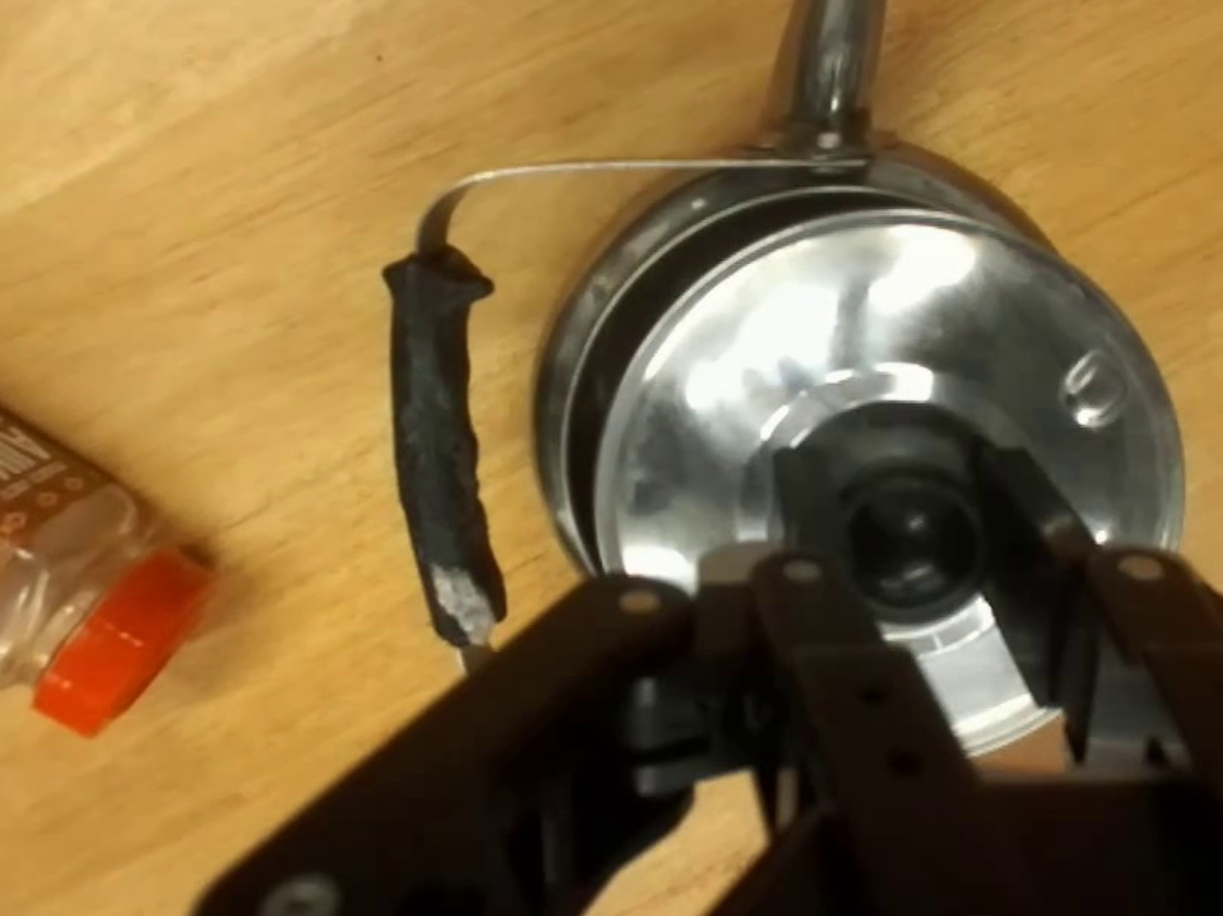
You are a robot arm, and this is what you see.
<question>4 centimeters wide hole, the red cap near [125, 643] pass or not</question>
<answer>Yes</answer>
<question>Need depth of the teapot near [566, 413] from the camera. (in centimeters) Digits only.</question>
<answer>19</answer>
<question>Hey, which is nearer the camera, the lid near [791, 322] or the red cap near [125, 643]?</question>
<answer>lid</answer>
